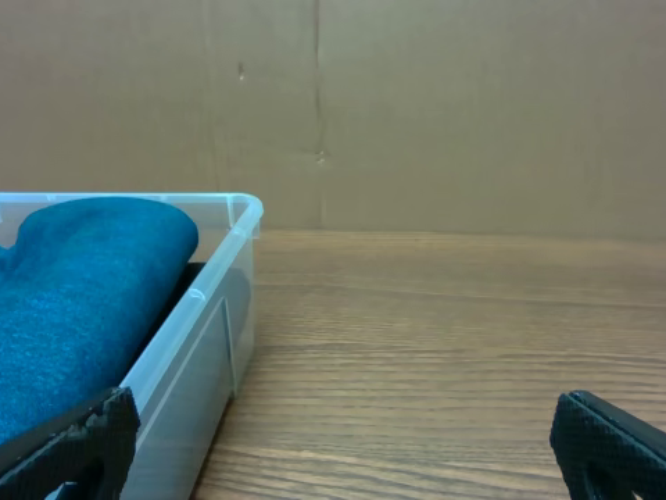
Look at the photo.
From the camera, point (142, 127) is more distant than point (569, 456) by 54.0 centimetres.
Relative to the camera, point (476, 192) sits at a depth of 60.9 centimetres.
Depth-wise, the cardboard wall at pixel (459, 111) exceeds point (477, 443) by 26.1 centimetres.
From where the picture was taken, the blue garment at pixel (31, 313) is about 21.8 centimetres away.
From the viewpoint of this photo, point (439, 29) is 53.5 centimetres away.
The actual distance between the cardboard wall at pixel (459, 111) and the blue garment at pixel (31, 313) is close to 51.1 centimetres.
